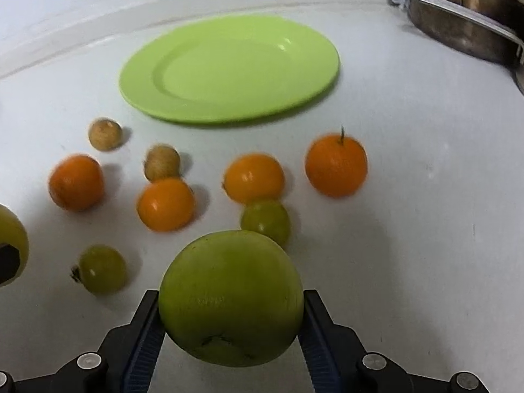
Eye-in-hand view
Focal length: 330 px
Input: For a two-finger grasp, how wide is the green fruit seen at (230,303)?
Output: 0.045 meters
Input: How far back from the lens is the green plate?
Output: 0.319 meters
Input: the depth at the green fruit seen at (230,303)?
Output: 0.091 meters
